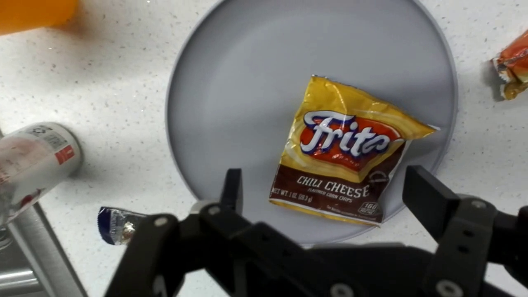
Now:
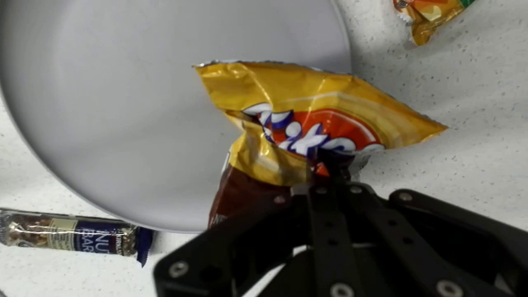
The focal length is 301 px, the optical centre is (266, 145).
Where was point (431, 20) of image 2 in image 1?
[524, 81]
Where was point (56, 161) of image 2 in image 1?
[188, 169]
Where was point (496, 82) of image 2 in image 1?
out of view
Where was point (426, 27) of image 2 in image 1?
[517, 86]
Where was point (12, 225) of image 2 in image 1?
[128, 225]
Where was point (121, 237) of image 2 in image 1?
hidden
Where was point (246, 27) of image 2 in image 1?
[373, 72]
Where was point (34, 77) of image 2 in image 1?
[191, 96]
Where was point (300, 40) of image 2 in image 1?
[414, 86]
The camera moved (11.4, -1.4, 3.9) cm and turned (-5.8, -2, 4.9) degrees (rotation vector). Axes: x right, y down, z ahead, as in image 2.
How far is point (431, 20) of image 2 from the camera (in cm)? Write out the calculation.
In image 1: (524, 81)
Lens distortion: small
Without the rotation = (524, 81) rotated by (5.8, 2, -4.9) degrees = (543, 22)
Disparity in x = 543 − 431 = 112 px
Pixels from centre = 543 − 266 = 277 px
Depth = (focal length × move right − pixels from centre × move ahead) ÷ disparity = (301 × 11.4 − 277 × 3.9) ÷ 112 = (3431.4 − 1080.3) ÷ 112 = 2351.1 ÷ 112 = 21.0 cm
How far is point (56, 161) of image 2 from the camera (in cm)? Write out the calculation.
In image 1: (188, 169)
Lens distortion: small
Without the rotation = (188, 169) rotated by (5.8, 2, -4.9) degrees = (200, 144)
Disparity in x = 200 − 56 = 144 px
Pixels from centre = 200 − 266 = -66 px
Depth = (focal length × move right − pixels from centre × move ahead) ÷ disparity = (301 × 11.4 − (-66) × 3.9) ÷ 144 = (3431.4 − (-257.4)) ÷ 144 = 3688.8 ÷ 144 = 25.6 cm
